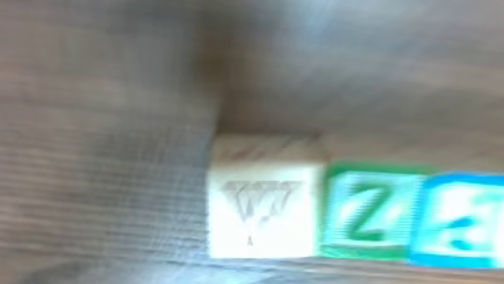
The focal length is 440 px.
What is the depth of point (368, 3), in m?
0.133
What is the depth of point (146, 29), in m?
0.131
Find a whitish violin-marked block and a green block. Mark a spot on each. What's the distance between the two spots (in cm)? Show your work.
Whitish violin-marked block: at (266, 167), depth ≈ 11.9 cm
Green block: at (371, 192), depth ≈ 12.3 cm
Offset across the image ≈ 3.0 cm
Depth offset = 12.3 − 11.9 = 0.4 cm
Straight-line distance = √(offset across the image² + depth offset²) = √(3.0² + 0.4²) = 3.0 cm
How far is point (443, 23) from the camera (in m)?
0.137
